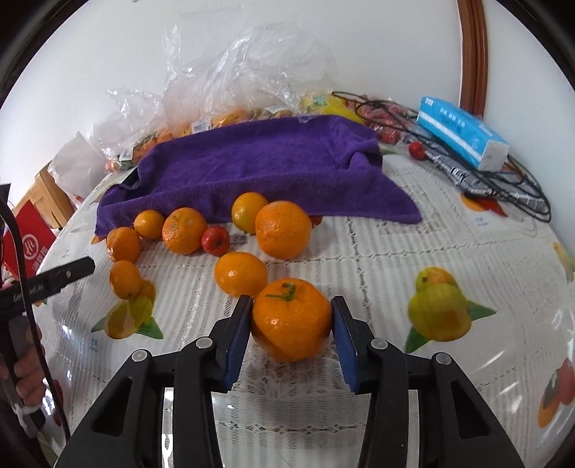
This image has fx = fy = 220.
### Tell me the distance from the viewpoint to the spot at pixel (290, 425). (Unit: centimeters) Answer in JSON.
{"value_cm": 8.8}

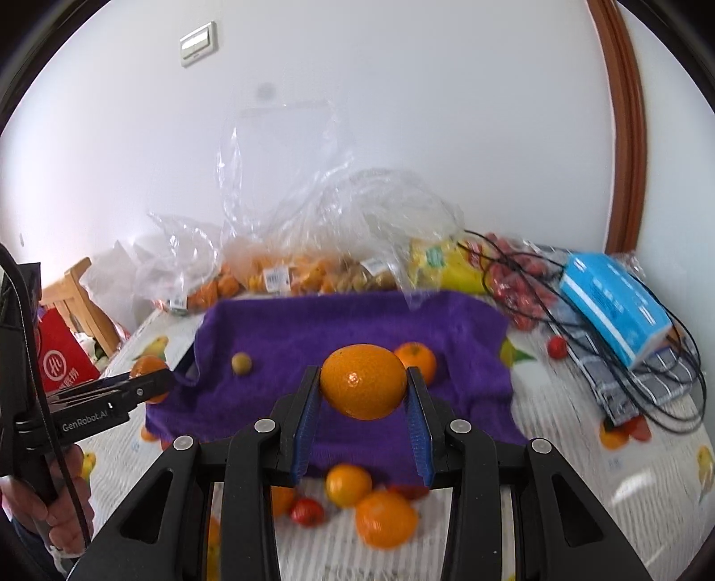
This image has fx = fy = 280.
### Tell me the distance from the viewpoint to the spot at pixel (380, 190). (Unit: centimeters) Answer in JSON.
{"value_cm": 30.0}

